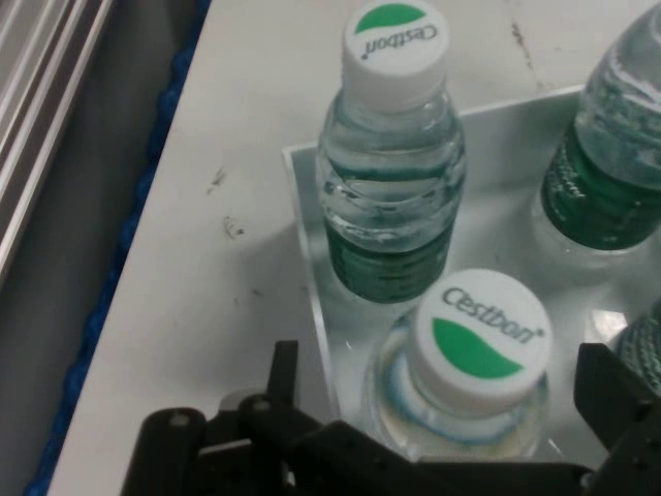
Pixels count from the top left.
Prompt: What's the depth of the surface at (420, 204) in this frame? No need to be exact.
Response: ~0.23 m.

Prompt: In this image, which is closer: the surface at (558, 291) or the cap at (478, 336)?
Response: The cap at (478, 336).

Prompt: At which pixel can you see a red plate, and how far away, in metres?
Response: No red plate in view, so I can't say.

